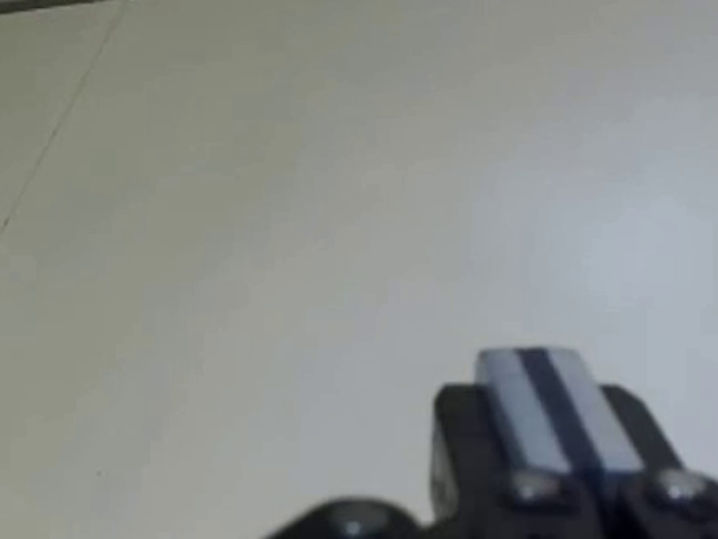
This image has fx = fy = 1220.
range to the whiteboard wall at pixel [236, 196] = 109 cm
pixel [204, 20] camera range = 128 cm
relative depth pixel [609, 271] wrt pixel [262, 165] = -25 cm
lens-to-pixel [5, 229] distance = 125 cm
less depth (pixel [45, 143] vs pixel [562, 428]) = pixel [562, 428]
